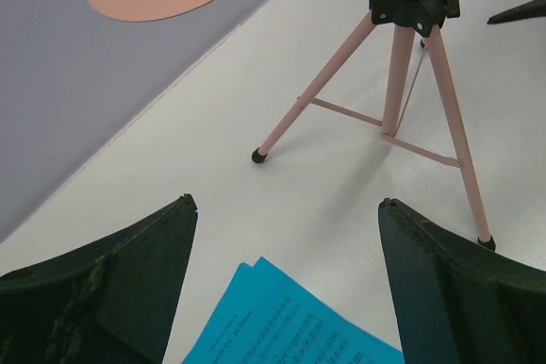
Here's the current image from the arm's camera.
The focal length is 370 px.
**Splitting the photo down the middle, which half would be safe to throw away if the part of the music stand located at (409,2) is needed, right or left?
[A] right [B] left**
[B] left

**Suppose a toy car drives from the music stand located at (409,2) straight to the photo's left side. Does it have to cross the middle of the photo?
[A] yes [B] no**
[A] yes

